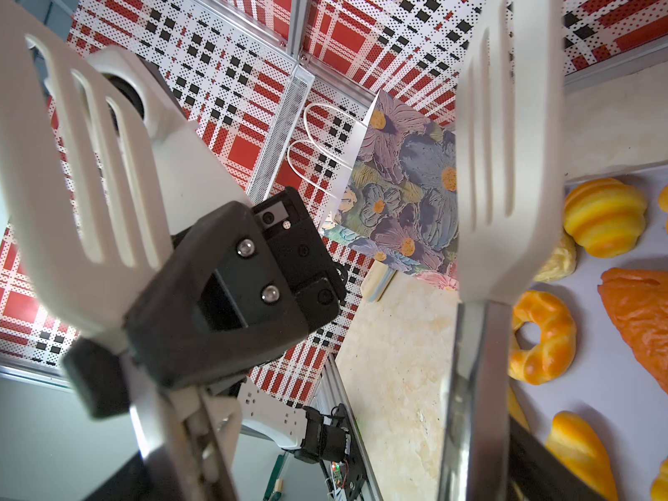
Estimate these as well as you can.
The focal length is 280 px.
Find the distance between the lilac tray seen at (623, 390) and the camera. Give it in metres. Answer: 0.259
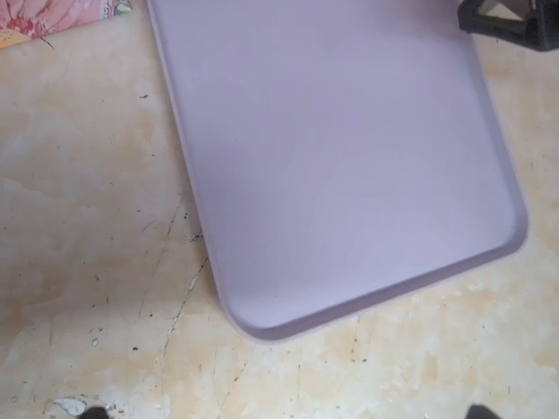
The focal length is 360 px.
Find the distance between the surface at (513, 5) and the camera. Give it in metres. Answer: 0.228
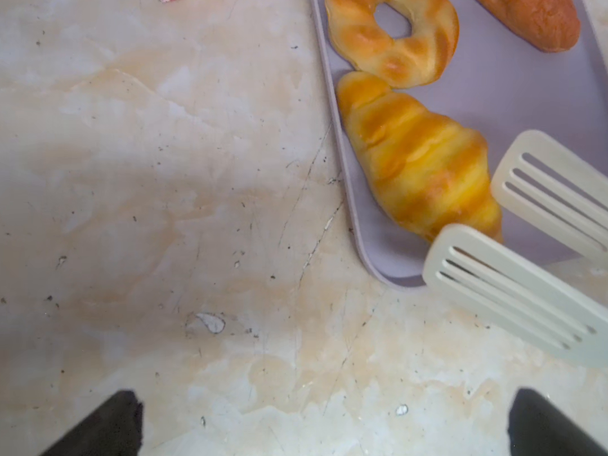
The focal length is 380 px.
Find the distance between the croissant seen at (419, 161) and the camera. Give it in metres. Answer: 0.221
